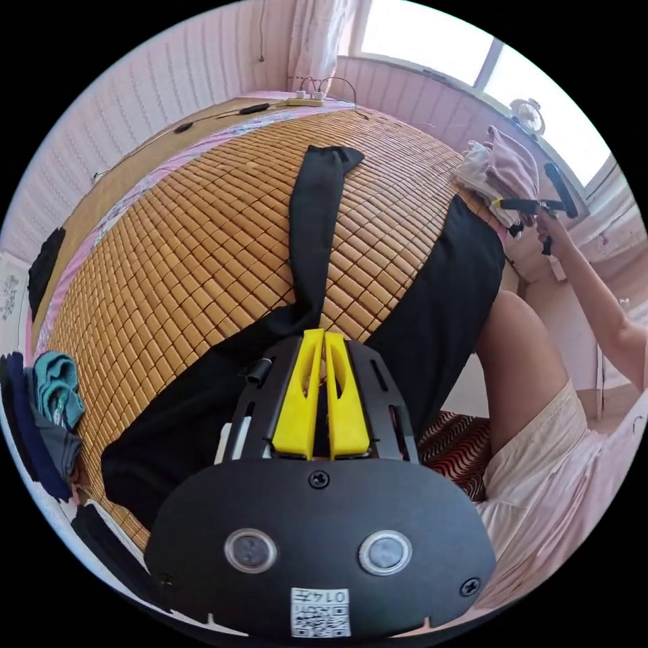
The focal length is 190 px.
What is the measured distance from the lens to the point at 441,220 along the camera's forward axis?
1.025ft

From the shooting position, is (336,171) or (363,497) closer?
(363,497)

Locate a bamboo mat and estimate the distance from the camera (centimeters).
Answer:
(202, 256), 24.6 centimeters

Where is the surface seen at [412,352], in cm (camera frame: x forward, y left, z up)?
(23.5, -11.0, -3.0)

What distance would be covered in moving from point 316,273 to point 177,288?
0.697 feet

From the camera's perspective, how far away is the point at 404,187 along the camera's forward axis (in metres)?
0.329

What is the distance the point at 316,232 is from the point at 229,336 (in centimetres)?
19.5

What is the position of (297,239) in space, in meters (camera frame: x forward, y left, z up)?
(0.260, 0.046, 0.132)

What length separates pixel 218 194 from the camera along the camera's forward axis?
28.5 centimetres

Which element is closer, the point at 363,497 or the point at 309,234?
the point at 363,497

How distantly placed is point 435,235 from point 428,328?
0.191 m

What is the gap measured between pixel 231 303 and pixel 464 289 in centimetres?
36.0

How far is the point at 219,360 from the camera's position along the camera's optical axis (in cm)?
19.8

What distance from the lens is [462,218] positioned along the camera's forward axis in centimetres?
32.4

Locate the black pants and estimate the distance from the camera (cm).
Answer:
(418, 317), 24.7 cm

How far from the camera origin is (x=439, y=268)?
0.274m

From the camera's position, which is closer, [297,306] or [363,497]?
[363,497]

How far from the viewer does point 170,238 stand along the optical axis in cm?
25.2

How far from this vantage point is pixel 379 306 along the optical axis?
0.812 feet
